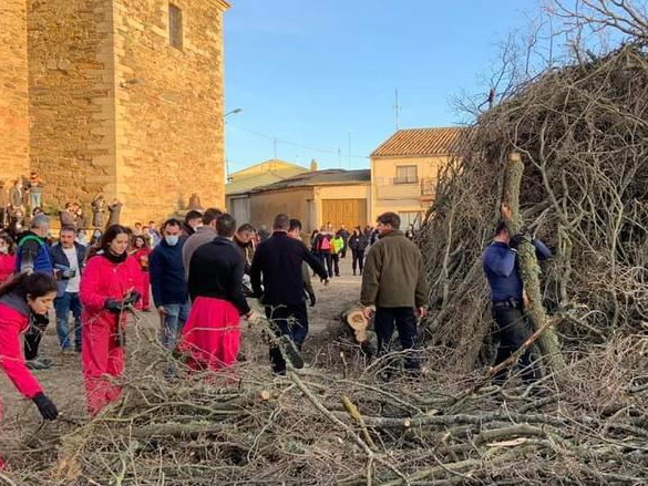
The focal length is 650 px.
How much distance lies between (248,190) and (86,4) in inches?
863

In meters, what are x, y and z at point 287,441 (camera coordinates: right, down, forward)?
(-0.16, 0.86, 2.87)

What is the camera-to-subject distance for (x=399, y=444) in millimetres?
2893

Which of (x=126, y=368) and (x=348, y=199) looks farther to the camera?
(x=348, y=199)

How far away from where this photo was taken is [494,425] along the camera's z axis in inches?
110

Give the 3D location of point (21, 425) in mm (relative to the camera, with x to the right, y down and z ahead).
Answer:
(-1611, 980, 3674)

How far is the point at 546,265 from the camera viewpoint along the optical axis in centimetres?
575

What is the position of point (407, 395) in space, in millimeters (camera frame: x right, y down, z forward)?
(416, 763, 3240)

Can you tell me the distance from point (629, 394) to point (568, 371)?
286mm

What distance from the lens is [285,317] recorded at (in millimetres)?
5769

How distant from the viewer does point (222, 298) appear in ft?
15.8

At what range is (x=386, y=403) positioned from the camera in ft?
10.7

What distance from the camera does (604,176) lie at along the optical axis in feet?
19.2

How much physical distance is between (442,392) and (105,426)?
5.40 ft

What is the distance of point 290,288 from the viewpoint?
5.68 meters

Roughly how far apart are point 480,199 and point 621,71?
76.2 inches

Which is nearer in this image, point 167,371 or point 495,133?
point 167,371

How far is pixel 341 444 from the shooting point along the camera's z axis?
8.97ft

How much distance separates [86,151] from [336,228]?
16927mm

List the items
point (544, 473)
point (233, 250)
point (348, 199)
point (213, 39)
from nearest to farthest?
1. point (544, 473)
2. point (233, 250)
3. point (213, 39)
4. point (348, 199)

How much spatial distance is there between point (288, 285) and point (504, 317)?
1860 mm

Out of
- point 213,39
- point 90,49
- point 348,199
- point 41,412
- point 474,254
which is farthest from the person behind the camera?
point 348,199
